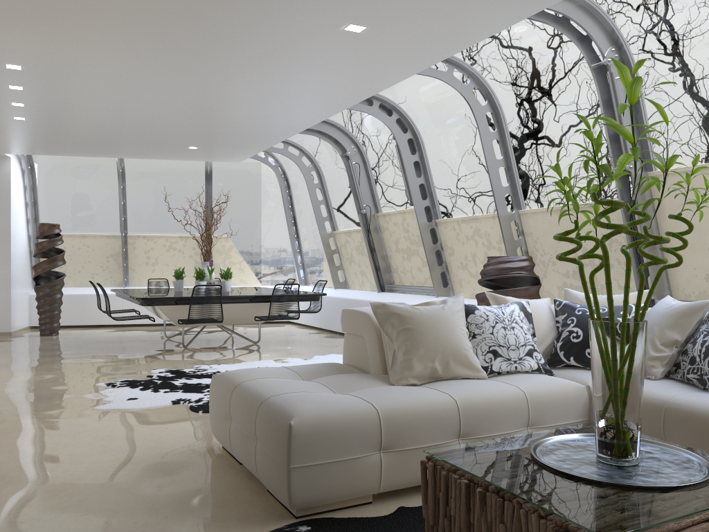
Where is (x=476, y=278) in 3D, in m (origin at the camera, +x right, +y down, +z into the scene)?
(1.50, 0.15, 7.59)

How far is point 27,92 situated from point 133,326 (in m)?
6.02

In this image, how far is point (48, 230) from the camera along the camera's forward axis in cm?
987

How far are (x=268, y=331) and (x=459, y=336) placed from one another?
739 cm

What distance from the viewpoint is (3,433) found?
13.6 feet

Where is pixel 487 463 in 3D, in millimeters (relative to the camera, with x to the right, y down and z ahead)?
(482, 717, 2234)

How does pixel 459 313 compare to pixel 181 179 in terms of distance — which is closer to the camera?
pixel 459 313

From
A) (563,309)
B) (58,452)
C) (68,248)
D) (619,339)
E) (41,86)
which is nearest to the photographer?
(619,339)

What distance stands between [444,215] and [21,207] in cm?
741

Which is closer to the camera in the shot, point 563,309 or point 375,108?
point 563,309

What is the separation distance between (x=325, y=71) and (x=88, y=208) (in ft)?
24.4

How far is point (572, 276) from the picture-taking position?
6204 mm

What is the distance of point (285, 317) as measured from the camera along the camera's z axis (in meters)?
8.09

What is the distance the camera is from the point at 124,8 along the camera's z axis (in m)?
4.21

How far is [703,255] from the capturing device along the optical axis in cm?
493

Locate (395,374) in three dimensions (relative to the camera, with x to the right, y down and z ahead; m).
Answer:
(0.23, 0.61, 3.48)

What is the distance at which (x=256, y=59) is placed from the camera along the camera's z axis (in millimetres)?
5258

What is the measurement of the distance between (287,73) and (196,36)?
1084mm

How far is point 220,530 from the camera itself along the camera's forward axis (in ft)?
8.66

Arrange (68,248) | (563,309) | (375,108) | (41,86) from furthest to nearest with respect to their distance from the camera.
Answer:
(68,248) > (375,108) > (41,86) > (563,309)

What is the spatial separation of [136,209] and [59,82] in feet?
19.0

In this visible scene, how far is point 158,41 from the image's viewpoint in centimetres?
483

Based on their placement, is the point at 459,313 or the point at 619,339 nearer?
the point at 619,339
